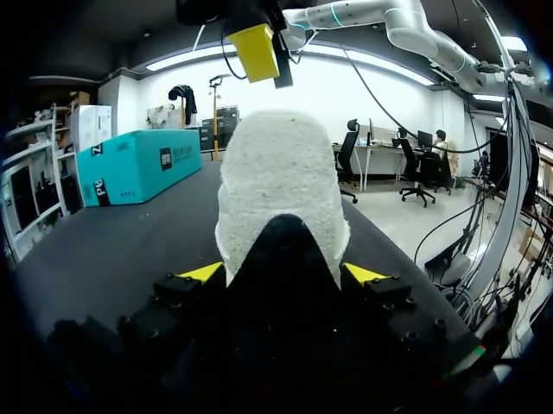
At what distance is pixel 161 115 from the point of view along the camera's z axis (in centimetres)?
262.5

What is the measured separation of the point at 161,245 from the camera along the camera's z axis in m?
0.18

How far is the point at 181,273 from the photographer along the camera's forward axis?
13.7cm

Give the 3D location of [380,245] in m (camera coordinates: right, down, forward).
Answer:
(0.108, 0.046, 0.173)

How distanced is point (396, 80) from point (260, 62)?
4.16 m

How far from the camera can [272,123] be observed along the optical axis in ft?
0.25

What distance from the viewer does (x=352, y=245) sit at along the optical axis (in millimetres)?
177

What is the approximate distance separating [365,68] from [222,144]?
2991mm

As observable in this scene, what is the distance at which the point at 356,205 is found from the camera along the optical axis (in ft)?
7.32

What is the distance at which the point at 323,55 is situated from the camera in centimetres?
235.9

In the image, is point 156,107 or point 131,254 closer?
point 131,254

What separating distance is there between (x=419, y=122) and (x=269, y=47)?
14.614 feet

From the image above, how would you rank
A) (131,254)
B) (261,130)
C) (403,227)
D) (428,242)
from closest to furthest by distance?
1. (261,130)
2. (131,254)
3. (428,242)
4. (403,227)

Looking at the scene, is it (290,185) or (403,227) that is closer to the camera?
(290,185)

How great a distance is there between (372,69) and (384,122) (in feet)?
3.63

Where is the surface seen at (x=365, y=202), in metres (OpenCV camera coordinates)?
(1.168, -0.008, 2.313)

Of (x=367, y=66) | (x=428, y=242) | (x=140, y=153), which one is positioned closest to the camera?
(x=140, y=153)

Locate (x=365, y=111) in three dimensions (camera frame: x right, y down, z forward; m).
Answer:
(1.574, -1.706, 2.835)

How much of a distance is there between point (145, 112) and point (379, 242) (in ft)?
13.43

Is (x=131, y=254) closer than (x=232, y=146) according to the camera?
No

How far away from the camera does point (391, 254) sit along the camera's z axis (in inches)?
6.08

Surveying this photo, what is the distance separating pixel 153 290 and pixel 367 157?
3122 millimetres

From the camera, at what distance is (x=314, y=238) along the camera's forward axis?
0.271 feet
